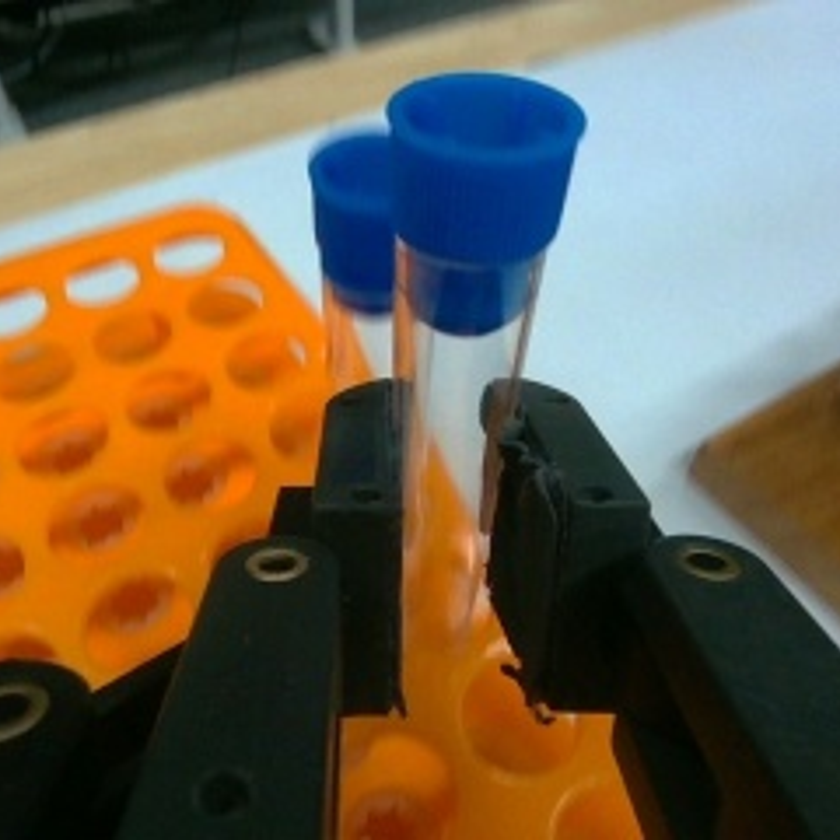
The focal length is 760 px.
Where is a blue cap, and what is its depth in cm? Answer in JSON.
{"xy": [351, 162], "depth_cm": 7.6}
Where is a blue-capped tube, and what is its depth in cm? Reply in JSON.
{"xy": [484, 127], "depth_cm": 5.7}
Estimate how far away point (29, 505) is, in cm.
14.2
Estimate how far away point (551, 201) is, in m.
0.055
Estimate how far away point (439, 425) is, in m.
0.071
